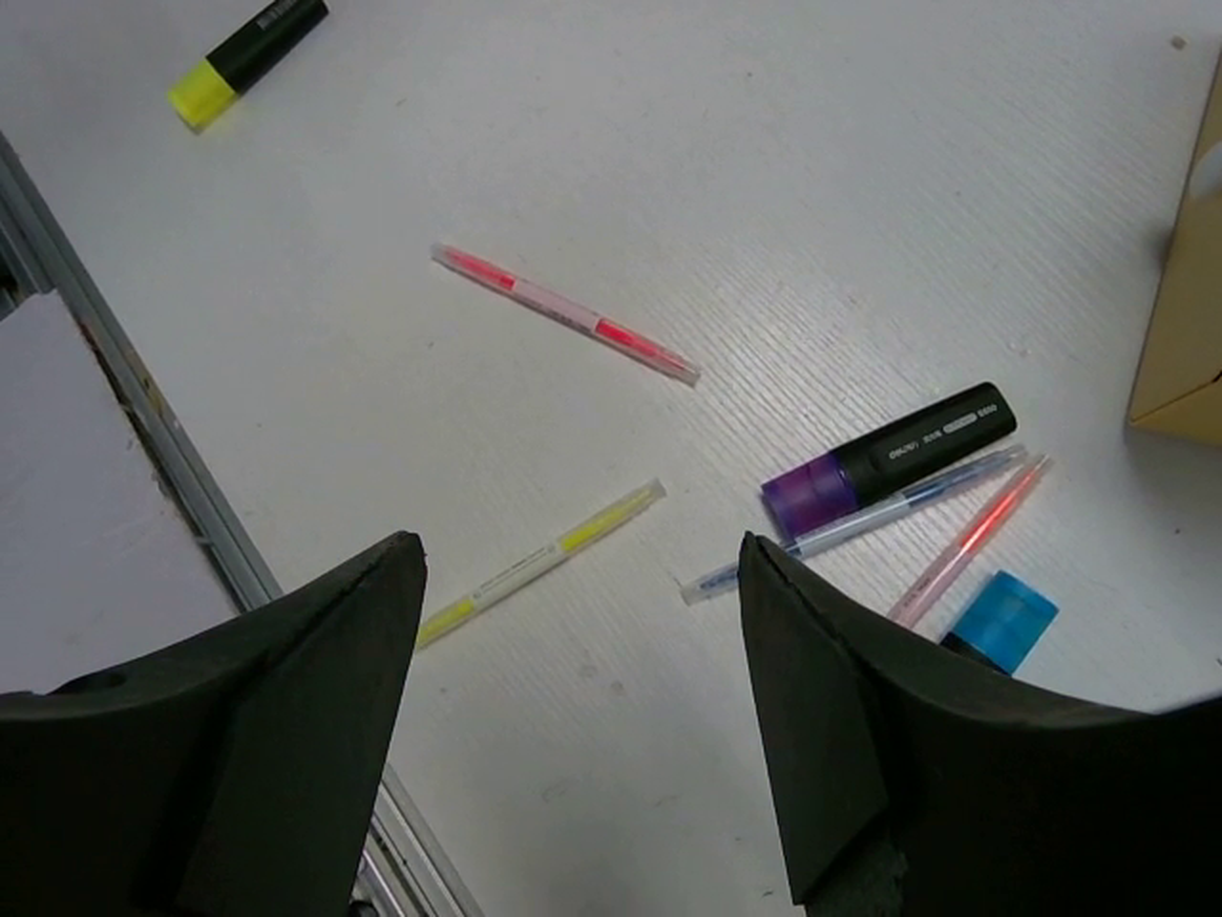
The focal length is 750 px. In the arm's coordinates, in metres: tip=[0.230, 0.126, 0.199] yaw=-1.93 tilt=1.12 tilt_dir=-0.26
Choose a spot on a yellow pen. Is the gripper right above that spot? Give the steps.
Yellow pen: pixel (642, 497)
Where the gripper would land: (679, 602)
Gap right in the image: about -0.015 m
Gap up in the image: about 0.047 m
Image right, in the arm's axes = (cos(yaw), sin(yaw)) = (cos(-1.93), sin(-1.93)) = (-0.352, -0.936)
Image up, in the arm's axes = (-sin(yaw), cos(yaw)) = (0.936, -0.352)
Move = gap right * image right + gap up * image up = -0.015 * (-0.352, -0.936) + 0.047 * (0.936, -0.352) = (0.049, -0.003) m
Goal = tip + move = (0.230, 0.126) + (0.049, -0.003) = (0.279, 0.123) m
Distance to move = sqrt(0.049^2 + (-0.003)^2) = 0.049 m
Lined up (within 0.02 m)? 0.049 >= 0.02, so no
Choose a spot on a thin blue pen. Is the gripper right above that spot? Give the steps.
Thin blue pen: pixel (974, 472)
Where the gripper would land: (679, 602)
Gap right in the image: about 0.125 m
Gap up in the image: about 0.052 m
Image right, in the arm's axes = (cos(yaw), sin(yaw)) = (cos(-1.93), sin(-1.93)) = (-0.352, -0.936)
Image up, in the arm's axes = (-sin(yaw), cos(yaw)) = (0.936, -0.352)
Move = gap right * image right + gap up * image up = 0.125 * (-0.352, -0.936) + 0.052 * (0.936, -0.352) = (0.005, -0.135) m
Goal = tip + move = (0.230, 0.126) + (0.005, -0.135) = (0.235, -0.009) m
Distance to move = sqrt(0.005^2 + (-0.135)^2) = 0.135 m
Lined up (within 0.02 m)? 0.135 >= 0.02, so no
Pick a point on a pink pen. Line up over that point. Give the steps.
Pink pen: pixel (583, 319)
Where the gripper would land: (679, 602)
Gap right in the image: about -0.043 m
Gap up in the image: about 0.132 m
Image right, in the arm's axes = (cos(yaw), sin(yaw)) = (cos(-1.93), sin(-1.93)) = (-0.352, -0.936)
Image up, in the arm's axes = (-sin(yaw), cos(yaw)) = (0.936, -0.352)
Move = gap right * image right + gap up * image up = -0.043 * (-0.352, -0.936) + 0.132 * (0.936, -0.352) = (0.139, -0.006) m
Goal = tip + move = (0.230, 0.126) + (0.139, -0.006) = (0.369, 0.120) m
Distance to move = sqrt(0.139^2 + (-0.006)^2) = 0.139 m
Lined up to begin with (within 0.02 m)? 0.139 >= 0.02, so no
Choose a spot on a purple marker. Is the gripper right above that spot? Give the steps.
Purple marker: pixel (927, 440)
Where the gripper would land: (679, 602)
Gap right in the image: about 0.105 m
Gap up in the image: about 0.064 m
Image right, in the arm's axes = (cos(yaw), sin(yaw)) = (cos(-1.93), sin(-1.93)) = (-0.352, -0.936)
Image up, in the arm's axes = (-sin(yaw), cos(yaw)) = (0.936, -0.352)
Move = gap right * image right + gap up * image up = 0.105 * (-0.352, -0.936) + 0.064 * (0.936, -0.352) = (0.023, -0.121) m
Goal = tip + move = (0.230, 0.126) + (0.023, -0.121) = (0.253, 0.005) m
Distance to move = sqrt(0.023^2 + (-0.121)^2) = 0.123 m
Lined up (within 0.02 m)? 0.123 >= 0.02, so no
